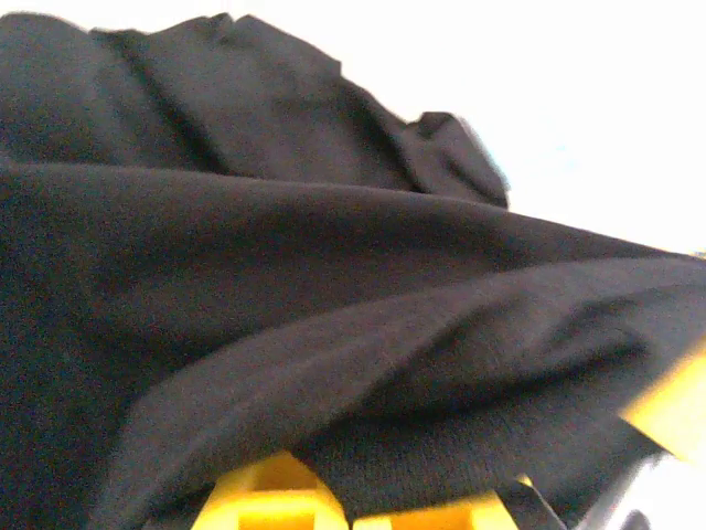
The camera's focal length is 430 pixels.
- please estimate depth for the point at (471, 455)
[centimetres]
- The depth is 6.6 centimetres.
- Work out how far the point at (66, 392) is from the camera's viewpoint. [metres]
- Roughly 0.157 metres.
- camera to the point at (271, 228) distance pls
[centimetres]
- Roughly 13.9 centimetres.
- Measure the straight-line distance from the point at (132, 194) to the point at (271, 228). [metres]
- Best guess: 0.046 metres.
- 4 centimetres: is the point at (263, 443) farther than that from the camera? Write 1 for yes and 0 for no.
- 1
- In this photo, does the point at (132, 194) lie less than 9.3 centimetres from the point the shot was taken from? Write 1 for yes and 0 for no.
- 0
